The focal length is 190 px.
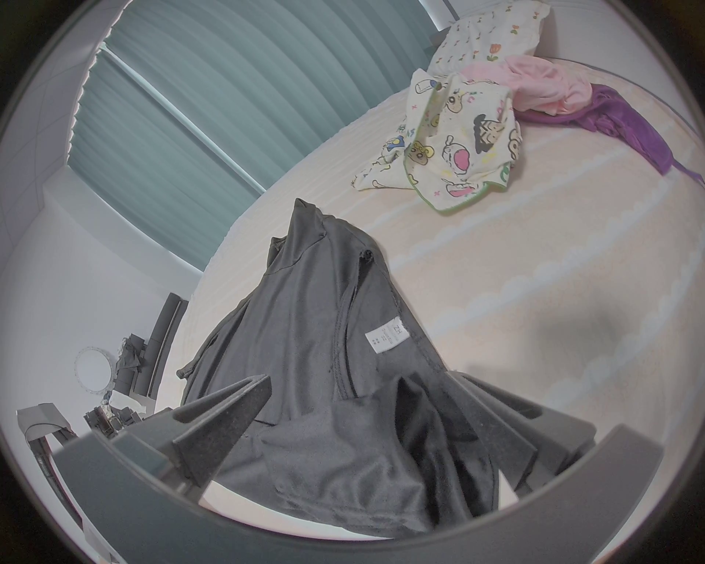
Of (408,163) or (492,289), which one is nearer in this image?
(492,289)

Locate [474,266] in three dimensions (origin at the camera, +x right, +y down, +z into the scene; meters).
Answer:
(0.102, -0.013, 0.141)

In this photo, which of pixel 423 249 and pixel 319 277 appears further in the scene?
pixel 319 277

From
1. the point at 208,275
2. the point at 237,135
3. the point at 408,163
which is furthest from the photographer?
the point at 237,135

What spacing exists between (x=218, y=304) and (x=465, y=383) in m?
0.62

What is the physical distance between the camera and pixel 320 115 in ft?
3.51

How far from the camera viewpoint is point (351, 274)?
20.8cm

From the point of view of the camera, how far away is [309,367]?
0.18 metres

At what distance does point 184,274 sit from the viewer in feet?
6.55

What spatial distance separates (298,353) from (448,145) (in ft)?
0.98

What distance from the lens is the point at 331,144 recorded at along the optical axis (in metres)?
0.79

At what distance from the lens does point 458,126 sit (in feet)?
0.57

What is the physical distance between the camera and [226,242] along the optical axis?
1.06 m

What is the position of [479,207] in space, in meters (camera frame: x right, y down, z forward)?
(0.128, -0.075, 0.162)

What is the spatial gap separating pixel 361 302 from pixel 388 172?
19.4 cm

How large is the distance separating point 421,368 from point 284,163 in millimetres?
1677

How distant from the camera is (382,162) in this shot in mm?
293

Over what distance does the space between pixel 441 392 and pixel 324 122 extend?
1597 mm

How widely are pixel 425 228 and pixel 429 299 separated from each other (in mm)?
81

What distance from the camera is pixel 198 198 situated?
1.42 metres

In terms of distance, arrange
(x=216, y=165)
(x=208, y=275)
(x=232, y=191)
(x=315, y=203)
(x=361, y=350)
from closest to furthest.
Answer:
(x=361, y=350)
(x=315, y=203)
(x=208, y=275)
(x=216, y=165)
(x=232, y=191)

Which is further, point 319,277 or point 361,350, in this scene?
point 319,277

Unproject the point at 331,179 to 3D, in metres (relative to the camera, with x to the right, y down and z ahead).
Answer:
(-0.054, -0.267, 0.458)
